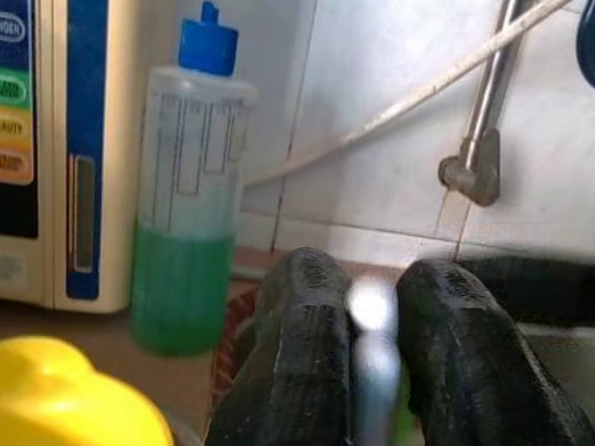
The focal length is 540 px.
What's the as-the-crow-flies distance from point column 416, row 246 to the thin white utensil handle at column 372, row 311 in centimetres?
around 47.5 cm
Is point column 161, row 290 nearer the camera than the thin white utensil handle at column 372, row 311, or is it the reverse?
the thin white utensil handle at column 372, row 311
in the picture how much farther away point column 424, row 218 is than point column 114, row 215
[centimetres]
around 22.0 cm
